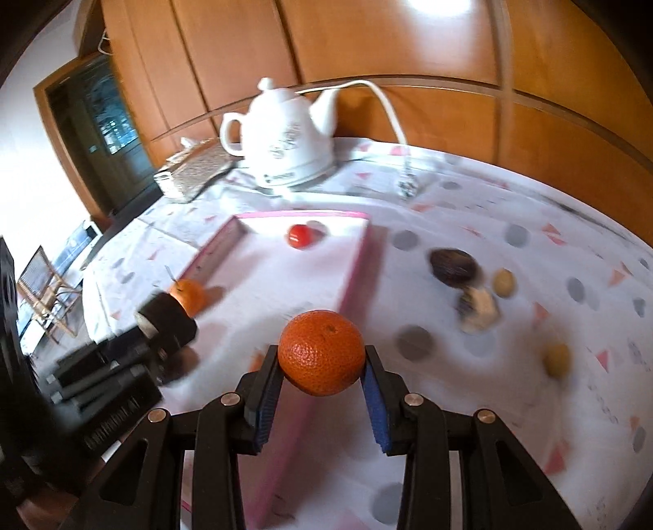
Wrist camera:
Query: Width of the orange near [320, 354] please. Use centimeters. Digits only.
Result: 4
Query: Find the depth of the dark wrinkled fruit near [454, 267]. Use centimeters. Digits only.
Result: 19
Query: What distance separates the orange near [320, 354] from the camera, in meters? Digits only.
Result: 0.10
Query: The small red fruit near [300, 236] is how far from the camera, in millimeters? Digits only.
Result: 263
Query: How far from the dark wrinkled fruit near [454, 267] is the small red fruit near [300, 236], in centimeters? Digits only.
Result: 16
